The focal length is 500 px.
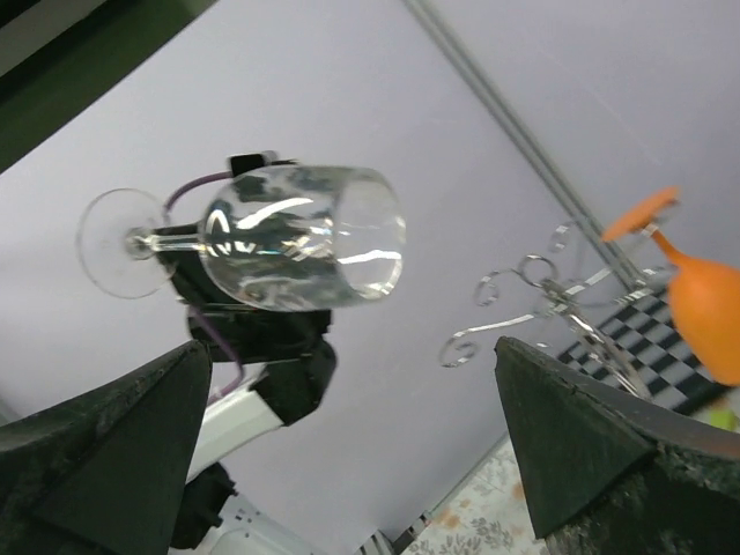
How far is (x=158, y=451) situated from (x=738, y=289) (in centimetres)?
48.1

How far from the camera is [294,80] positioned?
0.911m

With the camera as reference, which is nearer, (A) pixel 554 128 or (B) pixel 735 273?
(B) pixel 735 273

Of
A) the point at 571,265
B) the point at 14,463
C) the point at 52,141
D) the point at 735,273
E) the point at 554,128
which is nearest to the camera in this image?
the point at 14,463

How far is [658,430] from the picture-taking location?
7.8 cm

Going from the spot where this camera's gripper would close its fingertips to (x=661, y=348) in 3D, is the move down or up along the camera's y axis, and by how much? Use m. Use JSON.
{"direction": "down", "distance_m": 0.090}

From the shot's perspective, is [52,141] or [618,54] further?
[52,141]

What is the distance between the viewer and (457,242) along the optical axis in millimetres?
986

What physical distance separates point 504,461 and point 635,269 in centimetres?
49.8

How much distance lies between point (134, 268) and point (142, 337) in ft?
1.974

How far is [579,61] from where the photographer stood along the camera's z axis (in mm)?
776

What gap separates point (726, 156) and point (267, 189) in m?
0.733

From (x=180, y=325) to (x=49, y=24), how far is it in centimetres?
207.5

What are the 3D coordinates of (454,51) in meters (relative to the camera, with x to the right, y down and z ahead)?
(0.160, -0.428, 0.953)

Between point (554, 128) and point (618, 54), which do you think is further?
point (554, 128)

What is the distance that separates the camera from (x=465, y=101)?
3.234ft

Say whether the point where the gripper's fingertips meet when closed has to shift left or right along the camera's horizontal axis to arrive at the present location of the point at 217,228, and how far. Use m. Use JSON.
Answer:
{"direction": "left", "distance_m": 0.065}

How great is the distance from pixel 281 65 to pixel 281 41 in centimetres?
4.4

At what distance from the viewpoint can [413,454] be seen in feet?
3.173

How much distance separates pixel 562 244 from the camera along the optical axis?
1.037 m

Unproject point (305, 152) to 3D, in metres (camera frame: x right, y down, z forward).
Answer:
(-0.119, -0.230, 0.917)

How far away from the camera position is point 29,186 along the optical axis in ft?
2.664

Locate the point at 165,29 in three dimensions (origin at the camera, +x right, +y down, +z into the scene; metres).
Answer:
(-0.980, -1.188, 2.363)

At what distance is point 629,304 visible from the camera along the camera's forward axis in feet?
3.075

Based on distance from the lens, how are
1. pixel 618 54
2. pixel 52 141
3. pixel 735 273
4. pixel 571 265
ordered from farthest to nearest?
pixel 571 265
pixel 52 141
pixel 618 54
pixel 735 273

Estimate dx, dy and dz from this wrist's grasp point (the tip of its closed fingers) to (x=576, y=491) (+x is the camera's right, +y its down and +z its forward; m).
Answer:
(0.045, 0.021, -0.053)

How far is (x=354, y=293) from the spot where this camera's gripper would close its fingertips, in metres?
0.065
